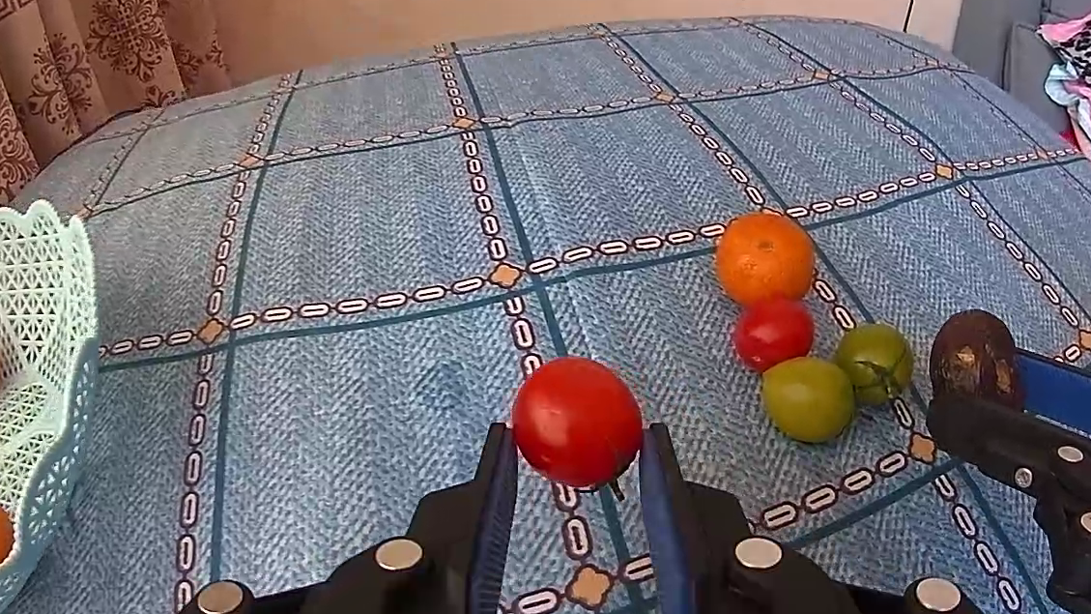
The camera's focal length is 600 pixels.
In this image, is the red tomato located at (577, 421) narrower than 0.04 metres?
Yep.
Tell me how far into the scene the red tomato located at (577, 421) sits, measured from the camera. Give it in meters.
Roughly 0.111 metres.
